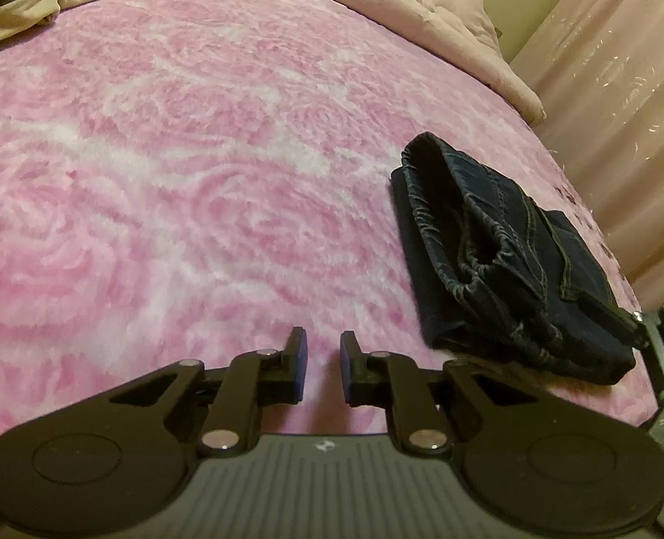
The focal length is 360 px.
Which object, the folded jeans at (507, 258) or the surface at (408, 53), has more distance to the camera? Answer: The surface at (408, 53).
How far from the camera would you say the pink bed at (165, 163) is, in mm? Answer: 198 mm.
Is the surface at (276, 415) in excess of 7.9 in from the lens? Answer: Nope.
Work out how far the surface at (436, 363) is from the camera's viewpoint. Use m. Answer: 0.196 m.
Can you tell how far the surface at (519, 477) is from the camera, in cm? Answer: 4.7 cm.
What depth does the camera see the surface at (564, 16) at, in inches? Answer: 53.9 in.
